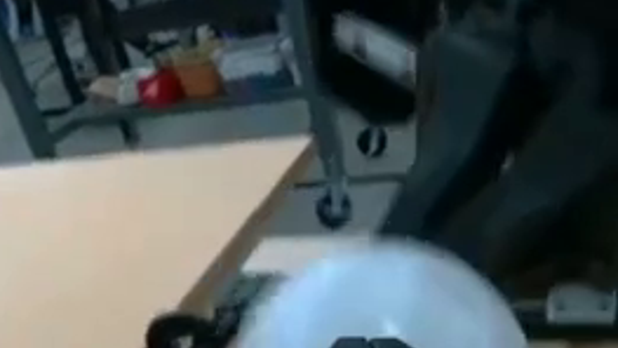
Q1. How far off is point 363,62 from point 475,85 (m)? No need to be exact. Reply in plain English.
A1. Measured point to point, point 475,85 and point 363,62 are 0.06 metres apart.

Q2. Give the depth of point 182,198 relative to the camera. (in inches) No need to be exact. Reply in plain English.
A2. From the viewpoint of this photo, point 182,198 is 40 inches away.

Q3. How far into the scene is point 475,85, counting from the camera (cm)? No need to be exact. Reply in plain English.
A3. In this image, the depth of point 475,85 is roughly 20 centimetres.

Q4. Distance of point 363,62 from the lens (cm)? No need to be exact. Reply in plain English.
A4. The camera sees point 363,62 at a depth of 25 centimetres.

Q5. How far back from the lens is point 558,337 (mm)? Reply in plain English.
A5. The estimated depth of point 558,337 from the camera is 574 millimetres.

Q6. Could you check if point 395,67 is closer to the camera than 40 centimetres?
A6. yes

